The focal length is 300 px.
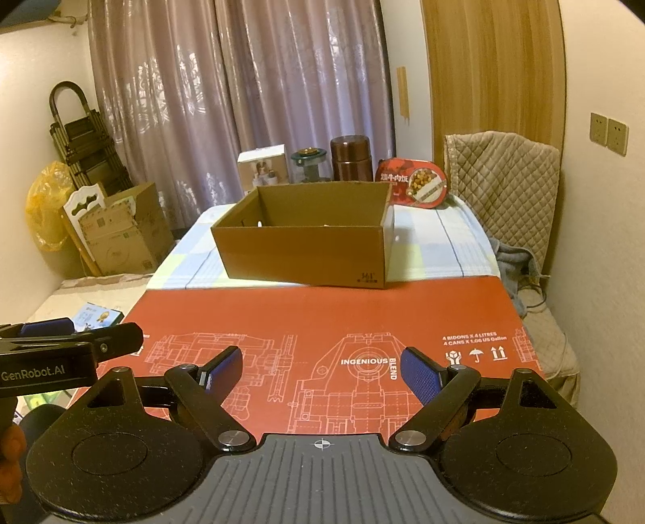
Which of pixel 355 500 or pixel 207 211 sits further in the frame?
pixel 207 211

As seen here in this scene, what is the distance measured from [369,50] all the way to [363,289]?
1.41 m

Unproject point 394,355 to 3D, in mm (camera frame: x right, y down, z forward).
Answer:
(106, 111, 420)

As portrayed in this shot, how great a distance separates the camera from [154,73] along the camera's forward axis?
51.04 inches

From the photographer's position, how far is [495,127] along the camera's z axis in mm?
722

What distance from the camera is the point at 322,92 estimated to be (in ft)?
4.59

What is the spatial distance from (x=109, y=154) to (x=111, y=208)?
90.9 cm

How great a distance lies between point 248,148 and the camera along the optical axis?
1553 mm

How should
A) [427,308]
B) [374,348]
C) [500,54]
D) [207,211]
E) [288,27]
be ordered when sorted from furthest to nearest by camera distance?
[288,27], [207,211], [500,54], [427,308], [374,348]

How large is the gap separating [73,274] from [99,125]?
1.07 metres

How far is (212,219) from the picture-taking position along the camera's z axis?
910 millimetres

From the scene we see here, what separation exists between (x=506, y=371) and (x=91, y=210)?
5.848 feet

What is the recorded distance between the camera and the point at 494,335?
412mm

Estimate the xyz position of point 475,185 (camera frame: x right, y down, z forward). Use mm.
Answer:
(457, -278, 783)

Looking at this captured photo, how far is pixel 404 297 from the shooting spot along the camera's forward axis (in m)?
0.52

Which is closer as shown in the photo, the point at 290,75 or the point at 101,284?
the point at 101,284

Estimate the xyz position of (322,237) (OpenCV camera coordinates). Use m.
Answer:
(0.002, -0.070, 0.504)

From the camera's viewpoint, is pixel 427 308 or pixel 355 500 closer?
pixel 355 500

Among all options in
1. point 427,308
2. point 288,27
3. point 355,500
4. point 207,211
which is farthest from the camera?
point 288,27

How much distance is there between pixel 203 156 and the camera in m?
1.67

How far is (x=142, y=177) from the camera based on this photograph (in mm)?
1765

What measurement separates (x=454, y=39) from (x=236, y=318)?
914mm

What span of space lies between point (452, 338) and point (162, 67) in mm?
1983
